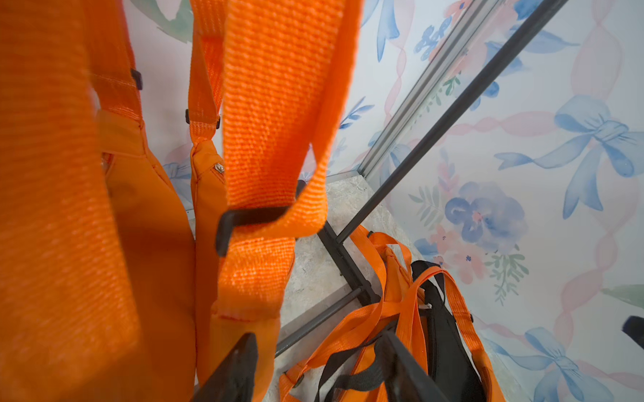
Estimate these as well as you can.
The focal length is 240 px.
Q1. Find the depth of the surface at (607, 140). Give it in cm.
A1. 38.3 cm

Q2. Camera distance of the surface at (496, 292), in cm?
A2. 54.7 cm

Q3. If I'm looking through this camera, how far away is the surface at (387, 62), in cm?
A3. 44.2 cm

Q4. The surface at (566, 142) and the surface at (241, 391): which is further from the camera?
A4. The surface at (566, 142)

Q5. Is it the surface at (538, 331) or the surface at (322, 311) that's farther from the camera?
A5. The surface at (538, 331)

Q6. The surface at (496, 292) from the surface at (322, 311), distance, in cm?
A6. 42.0 cm

